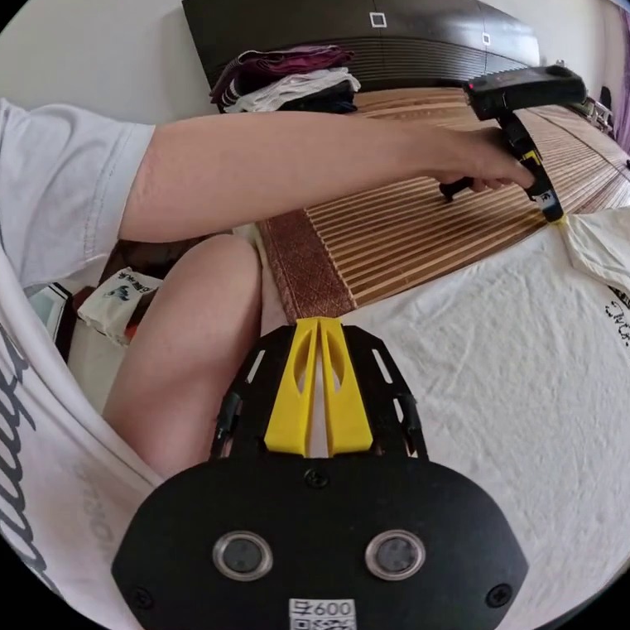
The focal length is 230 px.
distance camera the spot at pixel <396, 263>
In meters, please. about 0.264 meters
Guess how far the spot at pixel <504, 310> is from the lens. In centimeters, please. about 20.9 centimeters
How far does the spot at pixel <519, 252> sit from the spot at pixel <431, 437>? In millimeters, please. about 260 millimeters
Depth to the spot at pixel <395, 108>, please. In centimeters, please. about 53.7 centimeters
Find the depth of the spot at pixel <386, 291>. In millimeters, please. about 250 millimeters
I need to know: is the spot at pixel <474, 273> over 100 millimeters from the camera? yes
